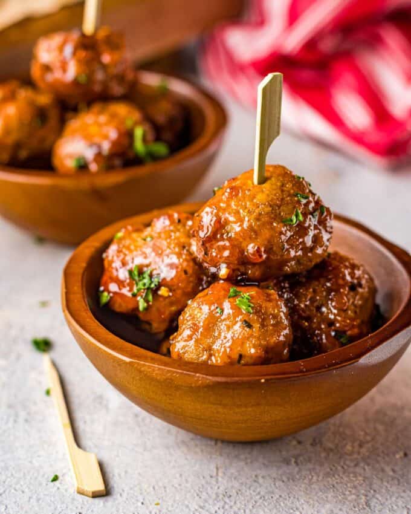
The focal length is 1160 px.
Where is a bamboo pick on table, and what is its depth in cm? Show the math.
Position in the image: (75, 453)
Opposite edges: (44, 357), (93, 497)
Apparent size = sqrt((93 - 44)^2 + (497 - 357)^2) = 148 px
Physical size ≈ 4.2 cm
Distance = focal length * physical size / apparent size = 1160 * 4.2 / 148 = 32.9 cm
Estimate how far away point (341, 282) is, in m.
0.33
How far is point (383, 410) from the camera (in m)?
0.35
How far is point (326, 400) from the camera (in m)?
0.30
